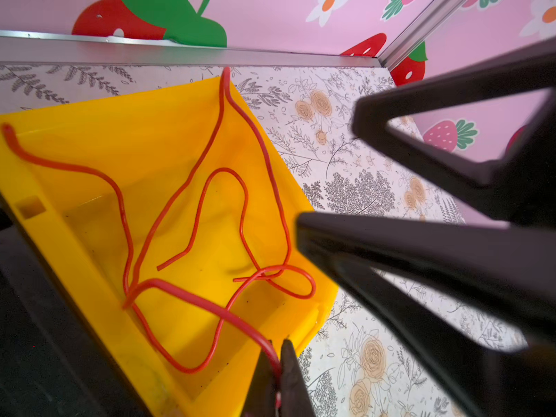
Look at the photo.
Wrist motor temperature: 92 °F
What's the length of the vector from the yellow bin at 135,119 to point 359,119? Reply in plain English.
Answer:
Somewhere around 10.7 centimeters.
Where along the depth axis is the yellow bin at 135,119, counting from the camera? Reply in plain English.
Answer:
Close to 11.7 centimeters.
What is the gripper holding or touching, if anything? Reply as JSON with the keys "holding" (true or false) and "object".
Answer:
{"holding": true, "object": "red wire"}
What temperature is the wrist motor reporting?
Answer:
92 °F
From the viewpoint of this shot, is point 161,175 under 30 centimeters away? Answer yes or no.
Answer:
Yes
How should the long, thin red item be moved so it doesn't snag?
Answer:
Lift it slowly, clear of the edges
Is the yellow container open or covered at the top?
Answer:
Open at the top
